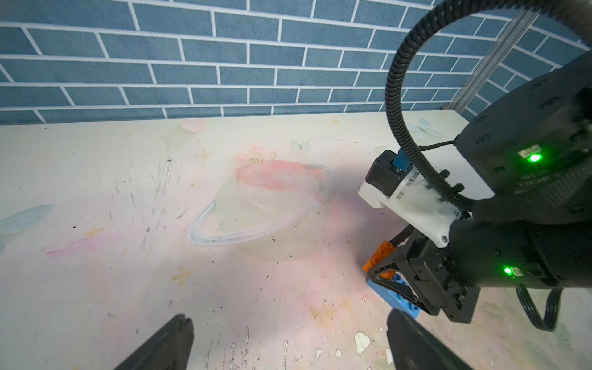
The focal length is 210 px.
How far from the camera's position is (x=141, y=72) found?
38.6cm

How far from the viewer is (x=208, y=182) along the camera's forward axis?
13.67 inches

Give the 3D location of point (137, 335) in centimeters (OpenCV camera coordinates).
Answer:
(-15.8, 13.4, 21.6)

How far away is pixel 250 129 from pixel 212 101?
0.109 m

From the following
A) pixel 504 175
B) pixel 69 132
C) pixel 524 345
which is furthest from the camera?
pixel 69 132

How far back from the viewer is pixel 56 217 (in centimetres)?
27.9

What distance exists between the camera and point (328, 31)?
42.2 centimetres

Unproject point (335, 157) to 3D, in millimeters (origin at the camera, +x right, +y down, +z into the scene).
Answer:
(95, -78, 430)

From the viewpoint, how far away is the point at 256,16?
0.372 m

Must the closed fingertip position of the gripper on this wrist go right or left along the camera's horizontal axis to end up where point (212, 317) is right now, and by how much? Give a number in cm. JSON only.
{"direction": "left", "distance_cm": 8.7}

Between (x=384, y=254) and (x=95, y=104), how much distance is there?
56.6cm

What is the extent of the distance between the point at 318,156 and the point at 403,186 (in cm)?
25.6

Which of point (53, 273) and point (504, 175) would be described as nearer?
point (504, 175)

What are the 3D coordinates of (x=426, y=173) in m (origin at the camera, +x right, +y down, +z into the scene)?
(0.097, -0.016, 0.147)

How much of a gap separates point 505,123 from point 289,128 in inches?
15.39

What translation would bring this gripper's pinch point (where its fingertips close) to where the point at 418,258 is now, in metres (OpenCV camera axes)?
(0.108, -0.003, 0.078)

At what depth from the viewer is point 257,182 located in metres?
0.361

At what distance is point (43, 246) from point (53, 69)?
289 mm

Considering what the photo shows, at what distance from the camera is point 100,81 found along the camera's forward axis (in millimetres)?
379

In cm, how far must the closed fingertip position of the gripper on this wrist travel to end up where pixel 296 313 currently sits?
17.3

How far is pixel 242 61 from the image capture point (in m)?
0.419

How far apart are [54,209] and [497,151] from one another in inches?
18.37

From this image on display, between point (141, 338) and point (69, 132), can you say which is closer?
point (141, 338)

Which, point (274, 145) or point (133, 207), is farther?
point (274, 145)

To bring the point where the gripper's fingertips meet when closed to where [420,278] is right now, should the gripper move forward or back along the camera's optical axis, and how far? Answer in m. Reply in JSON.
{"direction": "forward", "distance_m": 0.081}

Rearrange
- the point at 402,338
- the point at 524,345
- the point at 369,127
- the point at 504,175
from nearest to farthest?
the point at 402,338 < the point at 504,175 < the point at 524,345 < the point at 369,127

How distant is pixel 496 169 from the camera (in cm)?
11.2
